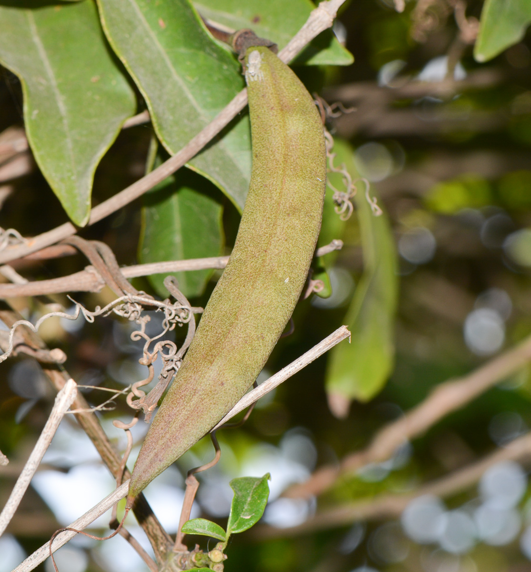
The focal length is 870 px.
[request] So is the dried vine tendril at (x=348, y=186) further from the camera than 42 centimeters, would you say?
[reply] nope
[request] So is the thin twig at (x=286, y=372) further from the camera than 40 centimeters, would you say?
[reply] nope
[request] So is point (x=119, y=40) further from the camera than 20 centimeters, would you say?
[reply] yep
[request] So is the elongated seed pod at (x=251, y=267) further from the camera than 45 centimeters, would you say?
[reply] nope
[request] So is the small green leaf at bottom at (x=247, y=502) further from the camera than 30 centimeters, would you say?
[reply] nope
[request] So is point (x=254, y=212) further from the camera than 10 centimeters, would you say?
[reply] yep
